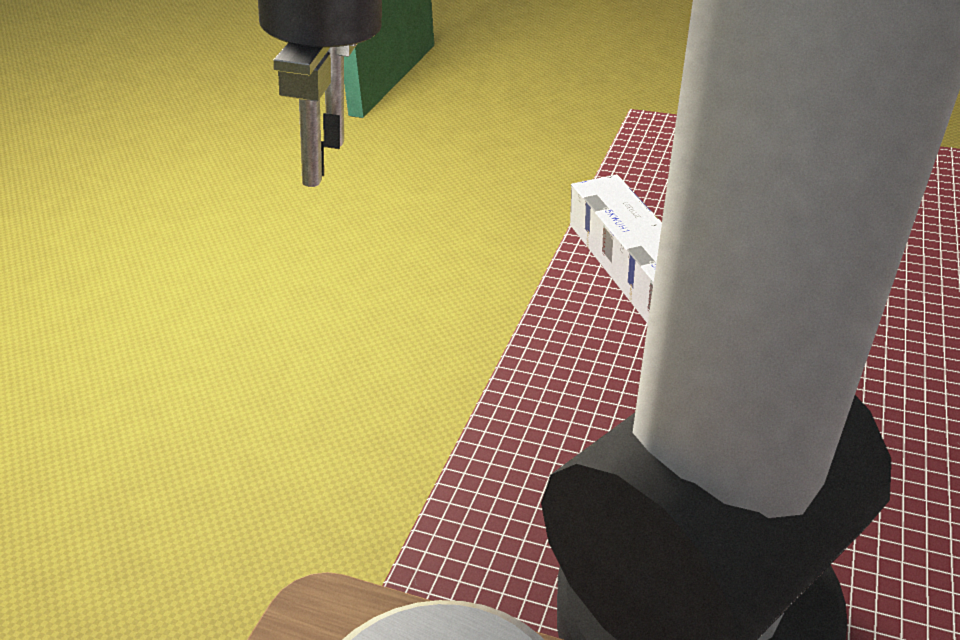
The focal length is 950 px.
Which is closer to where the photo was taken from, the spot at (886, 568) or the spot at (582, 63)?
It looks like the spot at (886, 568) is nearer.

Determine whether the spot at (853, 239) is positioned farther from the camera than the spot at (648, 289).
Nope

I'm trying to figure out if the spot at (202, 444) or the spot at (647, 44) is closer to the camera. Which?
The spot at (202, 444) is nearer the lens.

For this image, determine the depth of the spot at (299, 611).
37.9 cm, roughly.

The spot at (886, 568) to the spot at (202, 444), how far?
~161.8 cm

